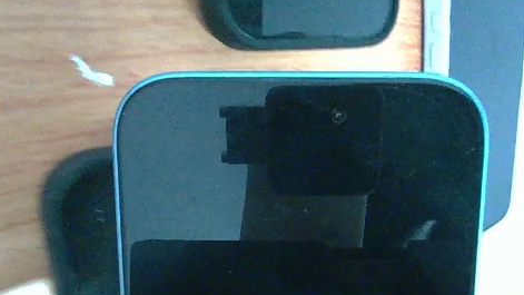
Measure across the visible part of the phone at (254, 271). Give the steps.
Real size: about 7.0 cm
Opposite edges: (120, 271), (475, 271)
Size in the image = 475 - 120 = 355 px
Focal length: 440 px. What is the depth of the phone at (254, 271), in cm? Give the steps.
Distance = focal length * real size / size in the image = 440 * 7.0 / 355 = 8.7 cm
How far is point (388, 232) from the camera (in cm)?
8.4
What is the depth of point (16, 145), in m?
0.102
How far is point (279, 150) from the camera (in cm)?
8.2
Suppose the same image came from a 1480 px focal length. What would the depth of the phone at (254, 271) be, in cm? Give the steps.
Distance = focal length * real size / size in the image = 1480 * 7.0 / 355 = 29.2 cm
